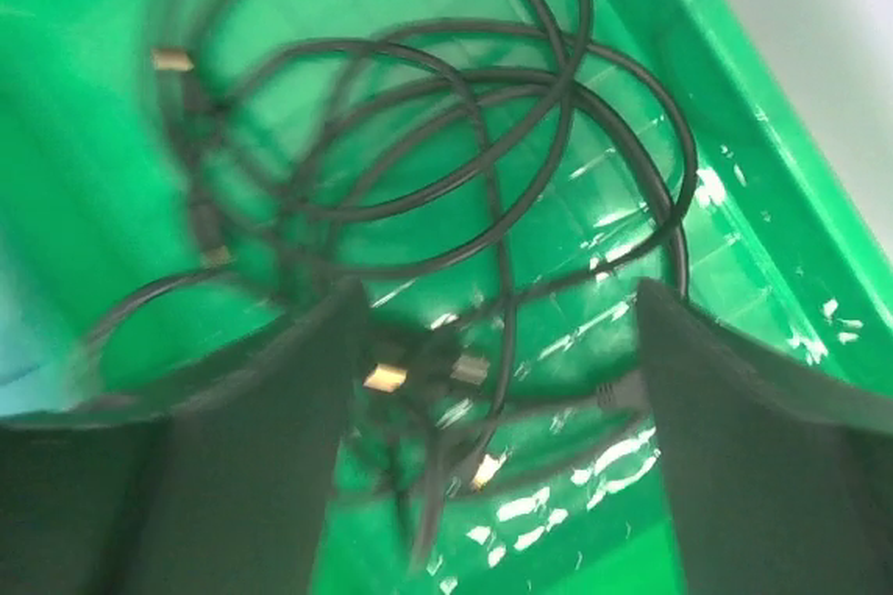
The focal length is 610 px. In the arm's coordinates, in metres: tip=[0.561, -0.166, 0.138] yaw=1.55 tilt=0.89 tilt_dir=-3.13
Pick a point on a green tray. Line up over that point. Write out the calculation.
Green tray: at (789, 266)
Going straight down, the gripper lands at: (508, 272)
Offset right in the picture ≈ 0.111 m
Offset up in the picture ≈ 0.003 m
Picture right, in the arm's axes = (cos(yaw), sin(yaw)) = (cos(1.55), sin(1.55)) = (0.021, 1.000)
Picture up, in the arm's axes = (-sin(yaw), cos(yaw)) = (-1.000, 0.021)
Move = offset right × picture right + offset up × picture up = 0.111 × (0.021, 1.000) + 0.003 × (-1.000, 0.021) = (-0.001, 0.111) m
New position = tip + move = (0.561, -0.166) + (-0.001, 0.111) = (0.560, -0.055) m
Length of the move = √((-0.001)² + 0.111²) = 0.111 m
Lined up already (within 0.02 m)? 0.111 ≥ 0.02, so no
